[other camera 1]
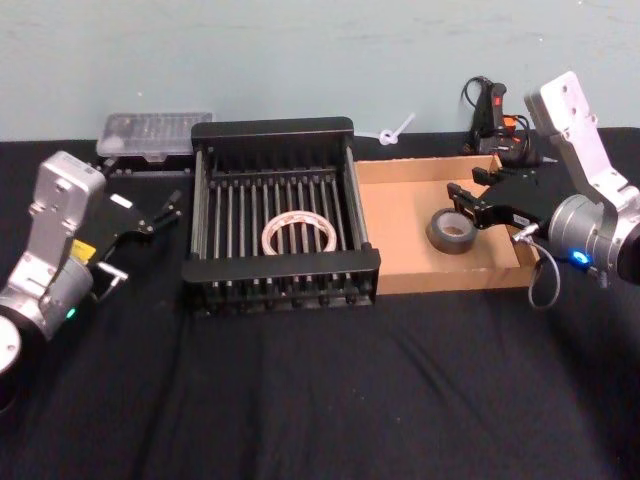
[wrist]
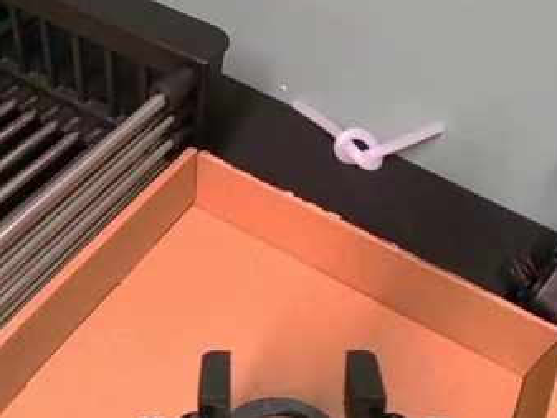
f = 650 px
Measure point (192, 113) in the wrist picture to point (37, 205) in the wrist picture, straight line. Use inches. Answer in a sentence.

Point (37, 205) in the wrist picture lies at a distance from point (192, 113) in the wrist picture of about 4 inches.

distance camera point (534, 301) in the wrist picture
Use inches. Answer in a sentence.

The picture puts point (534, 301) in the wrist picture at a depth of 12 inches.

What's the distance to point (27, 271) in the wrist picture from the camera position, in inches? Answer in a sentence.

Point (27, 271) in the wrist picture appears at a camera distance of 10 inches.

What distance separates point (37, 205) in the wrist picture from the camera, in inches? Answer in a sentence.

The range from the camera to point (37, 205) in the wrist picture is 10 inches.

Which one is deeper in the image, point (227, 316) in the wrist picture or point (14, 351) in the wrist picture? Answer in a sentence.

Out of point (14, 351) in the wrist picture and point (227, 316) in the wrist picture, the one further from the camera is point (227, 316) in the wrist picture.

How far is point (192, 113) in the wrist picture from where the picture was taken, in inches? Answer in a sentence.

Point (192, 113) in the wrist picture appears at a camera distance of 13 inches.

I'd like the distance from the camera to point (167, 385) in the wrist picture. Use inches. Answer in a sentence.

The estimated depth of point (167, 385) in the wrist picture from the camera is 11 inches.

